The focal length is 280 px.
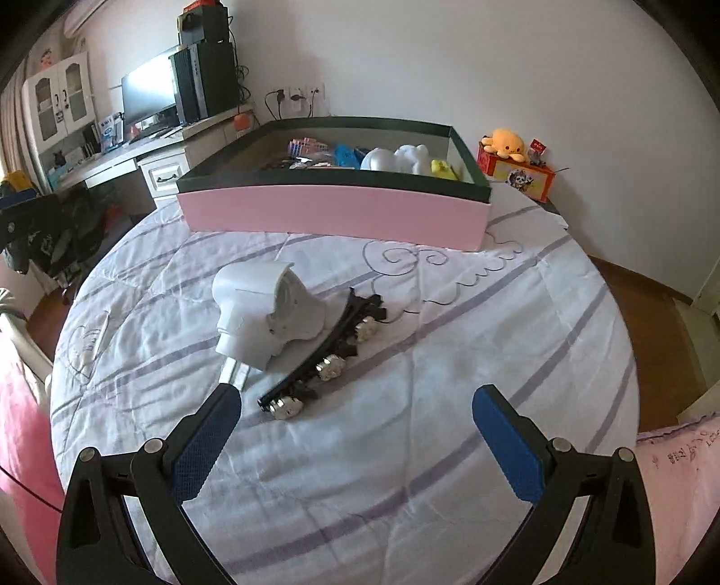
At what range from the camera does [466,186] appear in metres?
0.171

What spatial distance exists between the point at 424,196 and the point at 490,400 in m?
0.148

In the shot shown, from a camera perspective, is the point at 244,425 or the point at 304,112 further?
the point at 304,112

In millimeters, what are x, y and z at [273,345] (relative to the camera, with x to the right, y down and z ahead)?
(-42, 20, 138)

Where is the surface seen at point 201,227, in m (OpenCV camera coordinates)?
(-0.151, -0.079, 0.236)

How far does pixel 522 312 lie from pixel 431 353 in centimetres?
7.6

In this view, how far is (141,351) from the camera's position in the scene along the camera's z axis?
0.145 m

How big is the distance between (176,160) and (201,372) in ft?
3.315

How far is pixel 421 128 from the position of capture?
32.4 centimetres

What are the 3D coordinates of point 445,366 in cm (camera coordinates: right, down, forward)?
(4.9, 3.1, 14.0)

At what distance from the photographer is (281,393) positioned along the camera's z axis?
12.4cm

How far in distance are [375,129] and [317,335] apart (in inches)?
12.98

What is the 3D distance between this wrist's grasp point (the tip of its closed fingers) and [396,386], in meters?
0.021

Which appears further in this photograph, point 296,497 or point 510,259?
point 510,259

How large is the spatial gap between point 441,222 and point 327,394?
14.8 cm

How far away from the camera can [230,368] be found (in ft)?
0.428

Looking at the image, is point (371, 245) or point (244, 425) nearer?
point (244, 425)

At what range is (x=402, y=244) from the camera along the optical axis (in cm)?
21.3

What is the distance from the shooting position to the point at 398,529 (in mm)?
87

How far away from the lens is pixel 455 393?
5.11 inches

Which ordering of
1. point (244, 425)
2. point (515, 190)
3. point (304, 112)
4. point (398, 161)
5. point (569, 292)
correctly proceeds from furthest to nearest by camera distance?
1. point (304, 112)
2. point (515, 190)
3. point (398, 161)
4. point (569, 292)
5. point (244, 425)

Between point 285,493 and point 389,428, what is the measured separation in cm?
5.7

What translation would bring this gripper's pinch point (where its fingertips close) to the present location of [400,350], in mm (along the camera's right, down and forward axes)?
(24, -13, 20)

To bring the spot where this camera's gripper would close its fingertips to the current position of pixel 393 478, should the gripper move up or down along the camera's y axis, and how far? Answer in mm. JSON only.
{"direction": "down", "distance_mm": 38}

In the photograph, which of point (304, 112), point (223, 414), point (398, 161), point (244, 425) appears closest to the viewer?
point (223, 414)

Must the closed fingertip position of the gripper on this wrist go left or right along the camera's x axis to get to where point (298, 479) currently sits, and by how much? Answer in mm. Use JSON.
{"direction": "left", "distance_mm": 26}

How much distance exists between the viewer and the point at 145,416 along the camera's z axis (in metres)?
0.116
